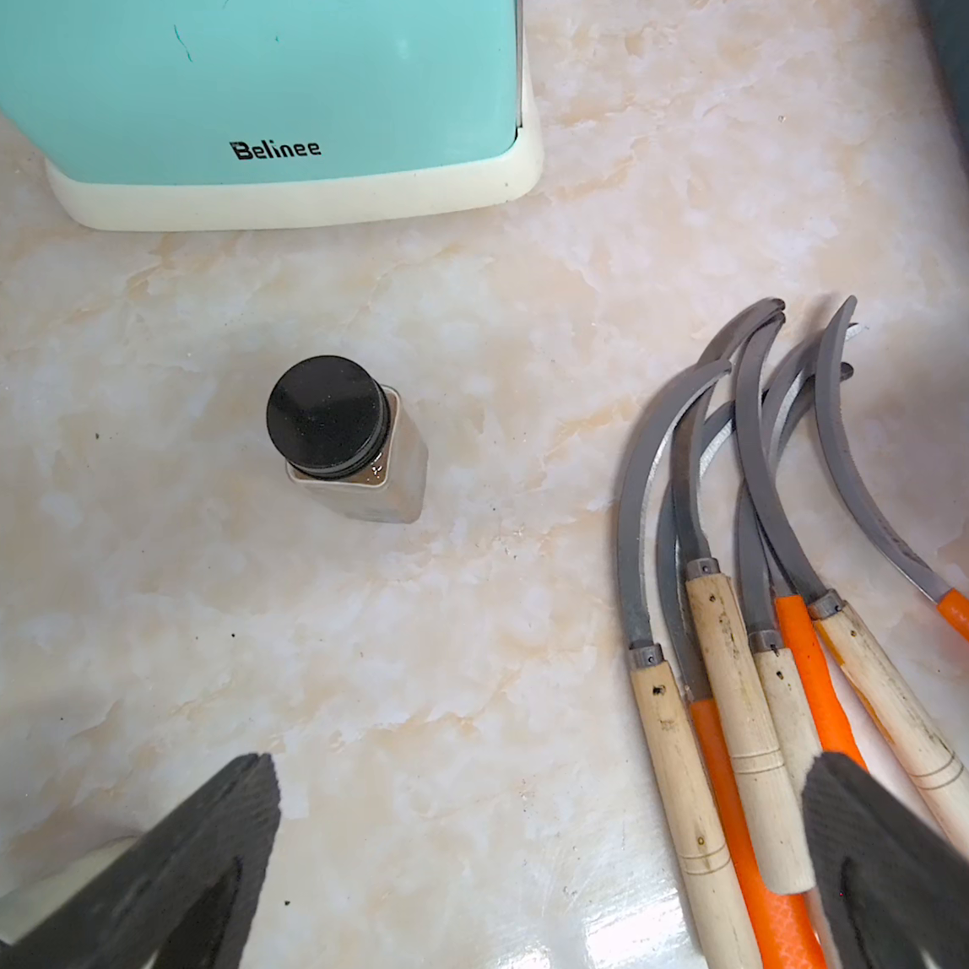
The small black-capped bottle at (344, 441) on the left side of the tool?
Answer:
yes
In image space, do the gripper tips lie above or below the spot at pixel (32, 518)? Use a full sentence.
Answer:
In the 2D image, the gripper tips are below the spot at pixel (32, 518).
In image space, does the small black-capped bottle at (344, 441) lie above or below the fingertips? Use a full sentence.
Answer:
The small black-capped bottle at (344, 441) appears above the fingertips in the camera image.
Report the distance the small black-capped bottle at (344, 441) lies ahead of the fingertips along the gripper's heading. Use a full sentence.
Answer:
The axial distance from the jaws to the small black-capped bottle at (344, 441) is 12.5 cm.
